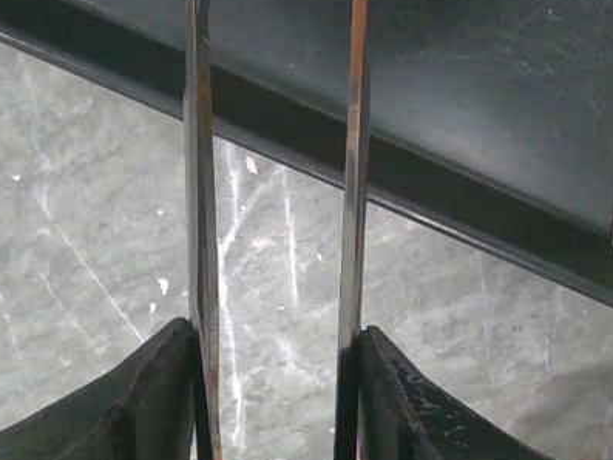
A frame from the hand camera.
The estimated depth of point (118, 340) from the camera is 11.6 in.
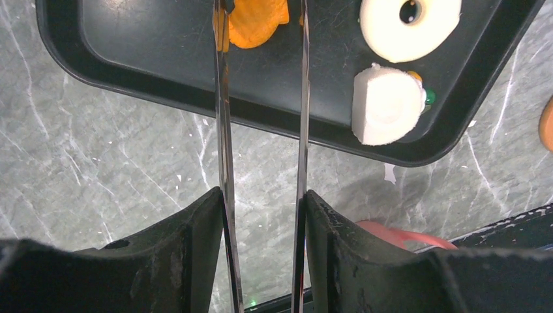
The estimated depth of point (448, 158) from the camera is 10.9 in.
